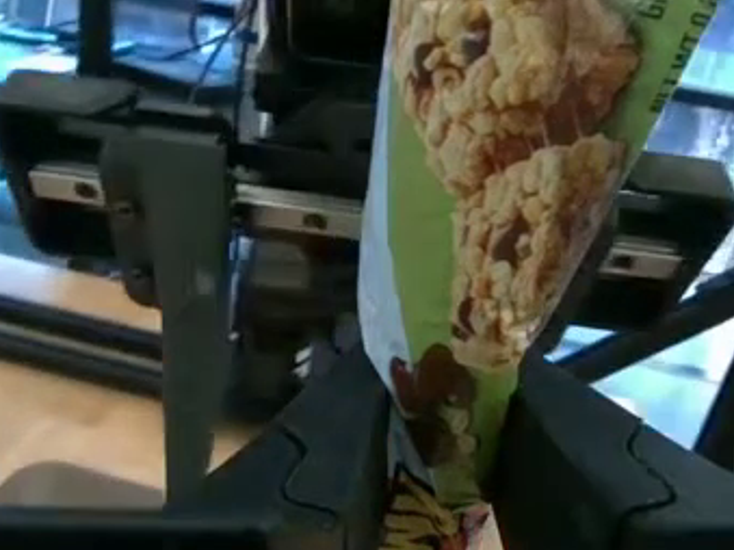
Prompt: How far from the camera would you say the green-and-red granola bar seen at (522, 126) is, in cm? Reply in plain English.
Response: The depth of the green-and-red granola bar seen at (522, 126) is 7.1 centimetres.

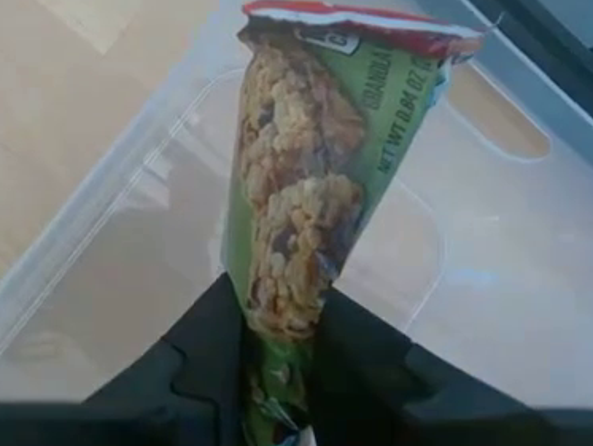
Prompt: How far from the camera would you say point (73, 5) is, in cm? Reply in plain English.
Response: The depth of point (73, 5) is 17.5 centimetres.

